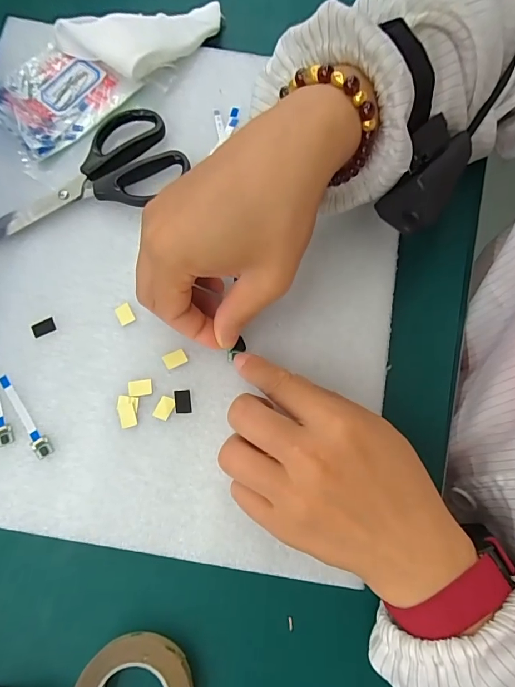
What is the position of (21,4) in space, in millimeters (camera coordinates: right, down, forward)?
(-213, -302, 393)

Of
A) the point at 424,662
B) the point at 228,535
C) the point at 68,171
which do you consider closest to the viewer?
the point at 424,662

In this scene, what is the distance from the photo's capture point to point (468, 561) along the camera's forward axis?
18.3cm

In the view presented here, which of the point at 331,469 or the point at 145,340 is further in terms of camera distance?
the point at 145,340

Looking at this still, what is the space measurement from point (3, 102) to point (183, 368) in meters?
0.25

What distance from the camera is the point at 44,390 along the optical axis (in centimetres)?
25.1

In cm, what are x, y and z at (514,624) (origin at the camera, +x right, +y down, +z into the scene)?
(11.6, 12.8, 16.4)

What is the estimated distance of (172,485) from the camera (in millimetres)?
234

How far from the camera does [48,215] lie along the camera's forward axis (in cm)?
28.9

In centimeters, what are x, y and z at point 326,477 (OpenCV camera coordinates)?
(3.3, 6.5, 18.1)

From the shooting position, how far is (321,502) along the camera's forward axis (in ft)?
0.59

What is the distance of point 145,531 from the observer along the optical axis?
223 mm

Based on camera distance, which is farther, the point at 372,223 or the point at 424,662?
the point at 372,223

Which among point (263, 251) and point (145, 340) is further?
point (145, 340)

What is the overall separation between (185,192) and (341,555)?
192mm

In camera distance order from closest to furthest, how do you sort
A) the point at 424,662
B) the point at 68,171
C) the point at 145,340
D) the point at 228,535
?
1. the point at 424,662
2. the point at 228,535
3. the point at 145,340
4. the point at 68,171

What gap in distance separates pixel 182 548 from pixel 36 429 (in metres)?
0.12

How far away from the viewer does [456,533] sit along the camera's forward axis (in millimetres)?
192

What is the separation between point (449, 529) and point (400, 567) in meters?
0.03

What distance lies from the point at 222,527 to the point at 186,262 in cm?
15.2

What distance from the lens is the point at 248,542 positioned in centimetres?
22.2

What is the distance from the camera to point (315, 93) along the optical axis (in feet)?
0.66

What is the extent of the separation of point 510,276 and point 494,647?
205 millimetres
